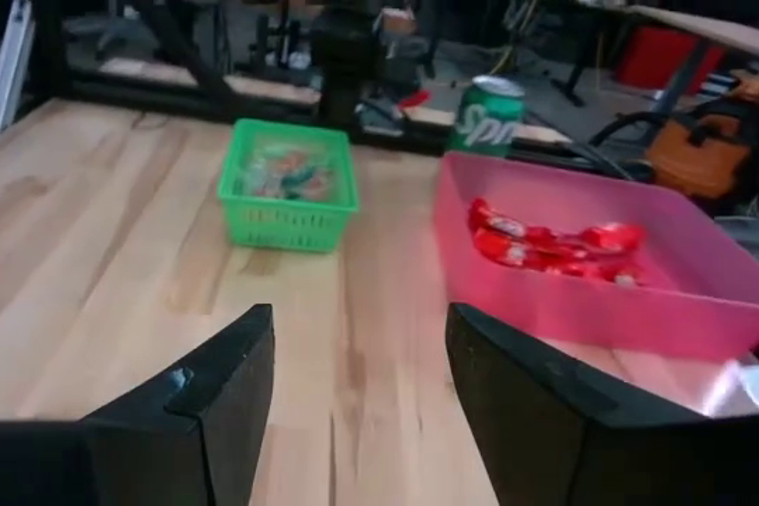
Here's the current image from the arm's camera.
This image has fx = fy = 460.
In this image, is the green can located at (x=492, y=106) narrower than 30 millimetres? No
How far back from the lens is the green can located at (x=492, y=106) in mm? 456 millimetres
